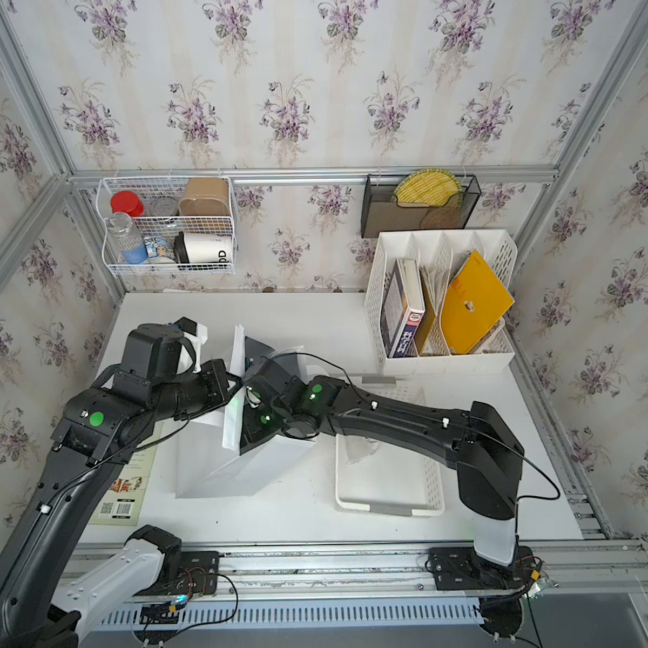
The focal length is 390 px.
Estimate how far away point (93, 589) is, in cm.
50.5
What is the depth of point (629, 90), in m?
0.79
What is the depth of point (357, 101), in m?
0.87
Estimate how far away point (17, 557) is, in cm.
37.4
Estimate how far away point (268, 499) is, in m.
0.84
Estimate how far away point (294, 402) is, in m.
0.62
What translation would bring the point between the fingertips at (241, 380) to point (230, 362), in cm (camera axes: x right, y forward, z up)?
-1.9, 0.3, 3.1
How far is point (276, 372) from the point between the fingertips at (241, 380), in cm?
7.7
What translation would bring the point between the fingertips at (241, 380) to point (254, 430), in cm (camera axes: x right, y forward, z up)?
1.8, 4.0, -9.3
